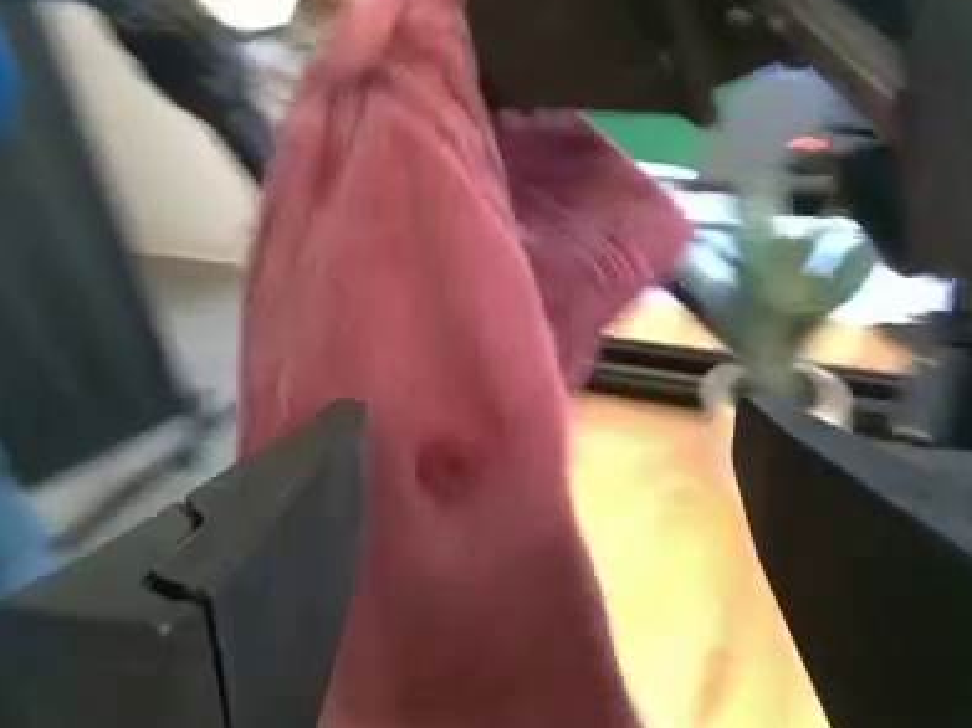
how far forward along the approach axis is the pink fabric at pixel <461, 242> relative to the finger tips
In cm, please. 3.8
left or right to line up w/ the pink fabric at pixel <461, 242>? left
